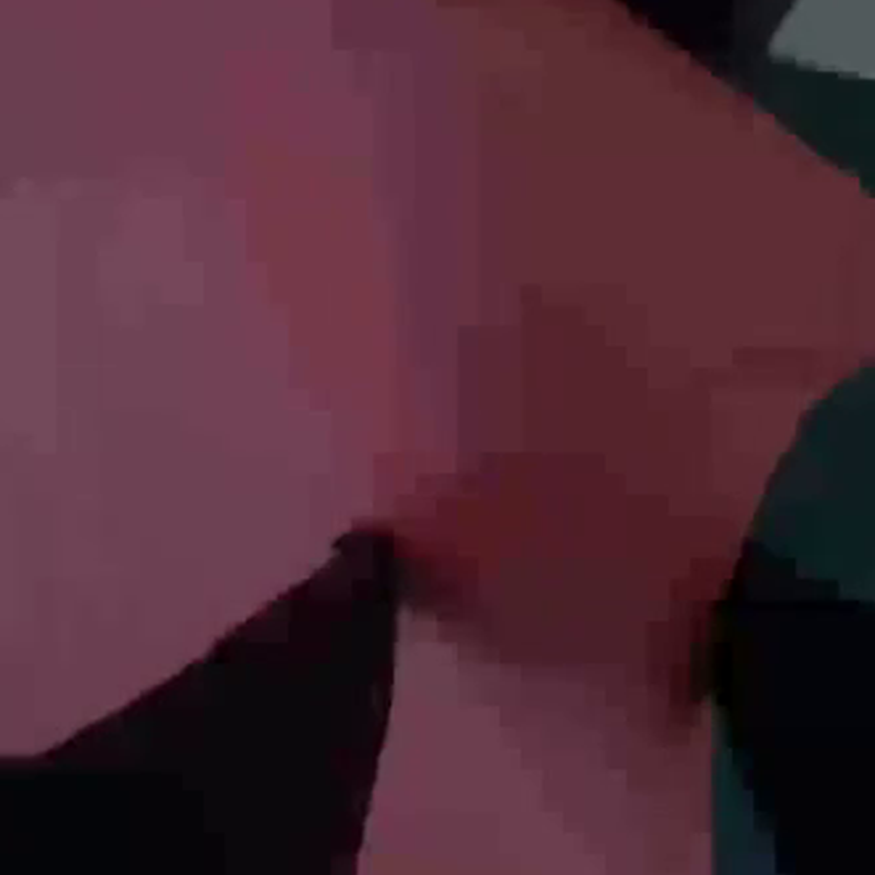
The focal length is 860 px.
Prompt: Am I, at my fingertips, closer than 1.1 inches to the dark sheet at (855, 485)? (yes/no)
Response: No.

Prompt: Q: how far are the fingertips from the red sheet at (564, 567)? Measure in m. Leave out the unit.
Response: 0.003

